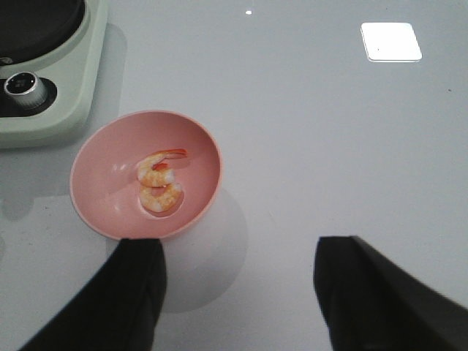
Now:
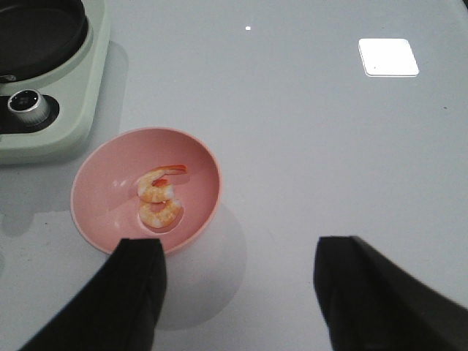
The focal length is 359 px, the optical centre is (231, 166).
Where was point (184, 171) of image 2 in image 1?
[184, 155]
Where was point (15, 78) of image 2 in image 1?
[11, 61]
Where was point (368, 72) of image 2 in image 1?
[370, 56]
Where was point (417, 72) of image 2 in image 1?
[419, 56]
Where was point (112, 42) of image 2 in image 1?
[110, 23]
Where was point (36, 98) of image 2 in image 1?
[33, 81]
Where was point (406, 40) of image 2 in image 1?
[409, 24]
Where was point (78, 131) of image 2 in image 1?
[76, 114]
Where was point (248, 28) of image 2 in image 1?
[249, 12]
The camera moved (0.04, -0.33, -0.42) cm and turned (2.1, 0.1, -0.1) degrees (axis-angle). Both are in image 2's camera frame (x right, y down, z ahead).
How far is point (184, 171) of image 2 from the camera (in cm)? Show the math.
Match in image 1: (184, 155)
Lens distortion: small
Corrected for the turn = (184, 155) rotated by (-2.1, -0.1, 0.1) degrees = (183, 168)
Disparity in y = 168 - 171 = -3 px, too small to triangulate
Depth ~ 37.8 cm
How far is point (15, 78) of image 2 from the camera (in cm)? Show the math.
Match in image 1: (11, 61)
Lens distortion: small
Corrected for the turn = (11, 61) rotated by (-2.1, -0.1, 0.1) degrees = (13, 75)
Disparity in y = 75 - 78 = -3 px, too small to triangulate
Depth ~ 38.9 cm
